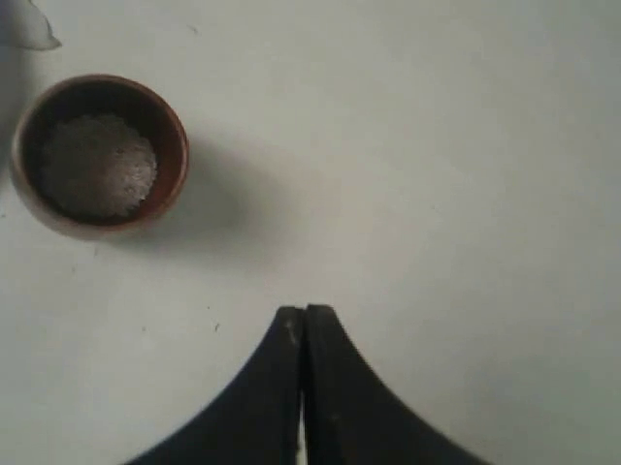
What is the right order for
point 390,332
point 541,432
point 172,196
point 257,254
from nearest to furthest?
point 172,196
point 257,254
point 390,332
point 541,432

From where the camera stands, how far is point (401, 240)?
0.359m

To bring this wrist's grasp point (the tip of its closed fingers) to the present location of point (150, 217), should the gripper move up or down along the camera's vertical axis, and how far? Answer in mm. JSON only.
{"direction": "up", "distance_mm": 30}

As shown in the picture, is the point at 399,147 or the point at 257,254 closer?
the point at 257,254

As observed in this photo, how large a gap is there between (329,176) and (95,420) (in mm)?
204

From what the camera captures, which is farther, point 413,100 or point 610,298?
point 610,298

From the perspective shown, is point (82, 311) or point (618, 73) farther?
point (618, 73)

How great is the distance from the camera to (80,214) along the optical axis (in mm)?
243

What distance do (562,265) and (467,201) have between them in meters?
0.125

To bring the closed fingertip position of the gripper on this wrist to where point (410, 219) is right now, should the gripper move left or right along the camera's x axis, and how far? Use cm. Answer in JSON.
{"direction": "right", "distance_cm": 7.8}

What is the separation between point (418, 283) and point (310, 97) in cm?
16.1

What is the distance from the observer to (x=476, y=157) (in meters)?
0.395

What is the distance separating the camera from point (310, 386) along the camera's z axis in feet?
0.306

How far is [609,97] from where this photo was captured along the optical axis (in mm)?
474

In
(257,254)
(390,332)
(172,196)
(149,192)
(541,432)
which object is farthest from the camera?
(541,432)

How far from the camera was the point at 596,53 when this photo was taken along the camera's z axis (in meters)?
0.467

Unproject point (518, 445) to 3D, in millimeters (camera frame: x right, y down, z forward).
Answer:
(176, 195, 405)

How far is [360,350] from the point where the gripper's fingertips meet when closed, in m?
0.233

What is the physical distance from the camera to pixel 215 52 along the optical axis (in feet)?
0.992

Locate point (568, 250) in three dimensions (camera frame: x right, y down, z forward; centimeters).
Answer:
(23.6, 3.4, 44.0)

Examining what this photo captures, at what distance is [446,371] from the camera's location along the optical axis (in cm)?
37.4

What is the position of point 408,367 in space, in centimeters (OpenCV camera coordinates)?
(7.4, 11.6, 35.8)

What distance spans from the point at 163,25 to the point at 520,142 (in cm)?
30.4

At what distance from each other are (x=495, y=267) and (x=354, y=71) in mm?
199

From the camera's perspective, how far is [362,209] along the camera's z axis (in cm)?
34.5

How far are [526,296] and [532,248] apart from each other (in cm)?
4.2

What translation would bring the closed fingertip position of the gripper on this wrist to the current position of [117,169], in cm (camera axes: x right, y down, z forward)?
(-9.9, -5.5, 12.9)
